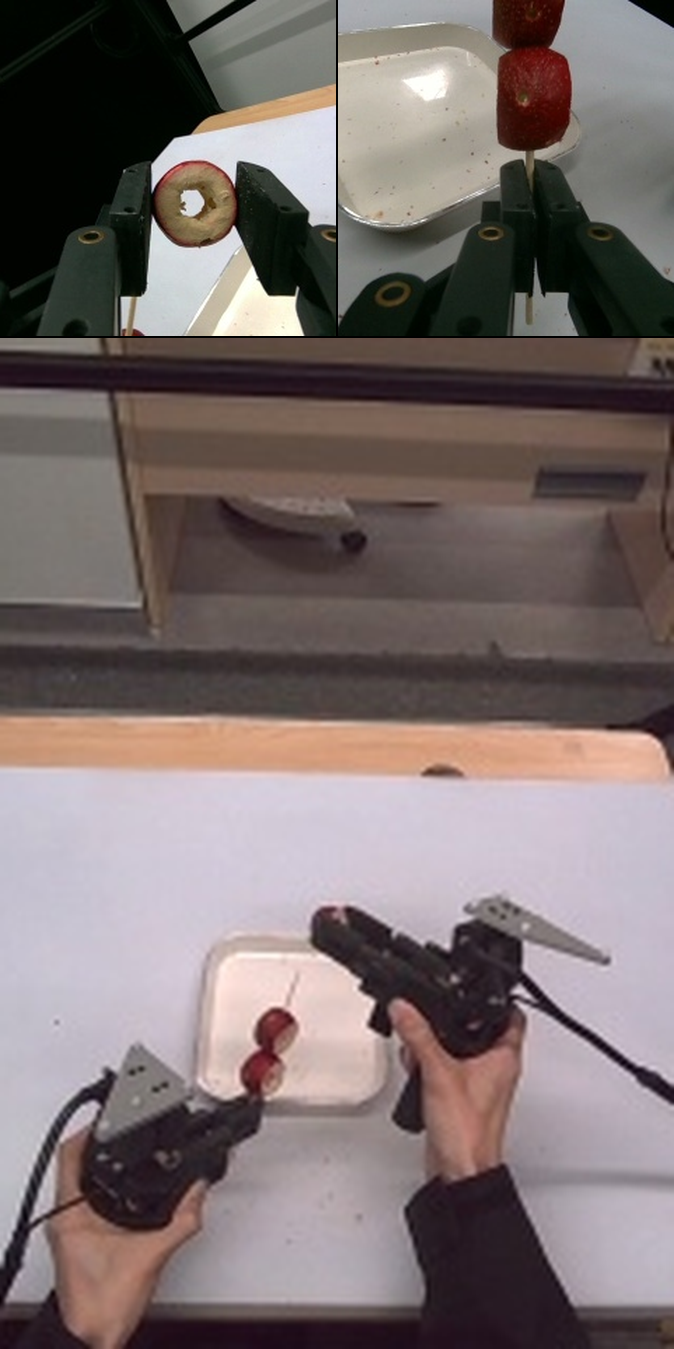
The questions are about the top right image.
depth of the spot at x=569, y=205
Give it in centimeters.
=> approximately 7.7 cm
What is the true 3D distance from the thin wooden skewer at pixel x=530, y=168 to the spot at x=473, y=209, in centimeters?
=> approximately 7.0 cm
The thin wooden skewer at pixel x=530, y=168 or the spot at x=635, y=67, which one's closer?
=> the thin wooden skewer at pixel x=530, y=168
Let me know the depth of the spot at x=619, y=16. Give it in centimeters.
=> approximately 40.7 cm
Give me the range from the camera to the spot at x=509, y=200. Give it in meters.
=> approximately 0.081 m
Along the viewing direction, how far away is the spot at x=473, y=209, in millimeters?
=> approximately 157 mm
